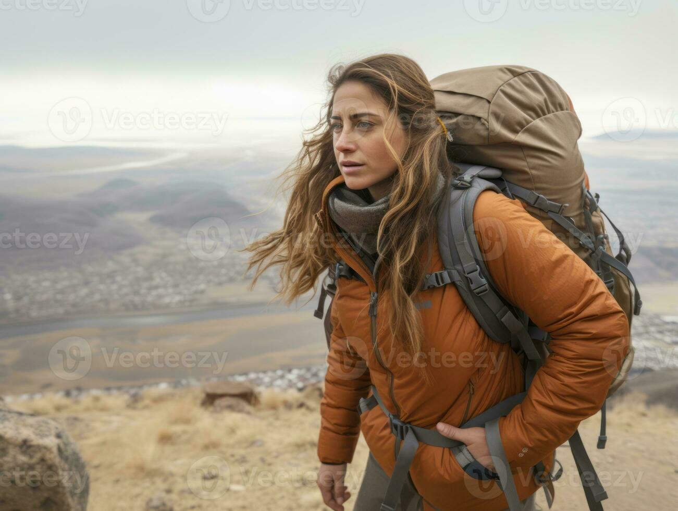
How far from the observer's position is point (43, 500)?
305cm

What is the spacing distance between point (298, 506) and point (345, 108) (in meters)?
3.62

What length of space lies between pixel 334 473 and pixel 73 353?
19191mm

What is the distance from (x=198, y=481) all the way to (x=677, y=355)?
39.9ft

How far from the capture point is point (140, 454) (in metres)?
5.11

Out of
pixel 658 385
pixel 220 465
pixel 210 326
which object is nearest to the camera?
pixel 220 465

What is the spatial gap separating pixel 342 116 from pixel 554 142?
65cm

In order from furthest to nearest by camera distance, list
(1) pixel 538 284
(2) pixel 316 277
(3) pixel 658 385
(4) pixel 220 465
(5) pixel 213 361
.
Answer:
(5) pixel 213 361, (3) pixel 658 385, (4) pixel 220 465, (2) pixel 316 277, (1) pixel 538 284

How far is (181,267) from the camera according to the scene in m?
37.9

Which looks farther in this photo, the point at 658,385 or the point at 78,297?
the point at 78,297

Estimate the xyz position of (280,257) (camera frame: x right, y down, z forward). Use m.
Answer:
(-0.24, 0.01, 2.10)

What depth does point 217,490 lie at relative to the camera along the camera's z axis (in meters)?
4.51

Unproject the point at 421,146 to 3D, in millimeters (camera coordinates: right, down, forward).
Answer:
(242, -320, 1544)

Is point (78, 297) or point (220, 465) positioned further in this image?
point (78, 297)

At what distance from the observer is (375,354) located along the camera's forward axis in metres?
1.66

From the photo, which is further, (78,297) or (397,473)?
(78,297)

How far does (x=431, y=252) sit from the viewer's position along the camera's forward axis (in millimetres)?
1502

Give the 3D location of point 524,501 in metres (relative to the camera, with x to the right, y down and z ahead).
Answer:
(0.60, 0.80, 1.71)

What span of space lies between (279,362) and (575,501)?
1714 centimetres

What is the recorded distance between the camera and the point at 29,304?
1188 inches

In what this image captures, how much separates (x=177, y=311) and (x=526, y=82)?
3176 cm

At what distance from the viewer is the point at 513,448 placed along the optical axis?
1.53m

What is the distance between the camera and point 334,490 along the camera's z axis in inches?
81.5
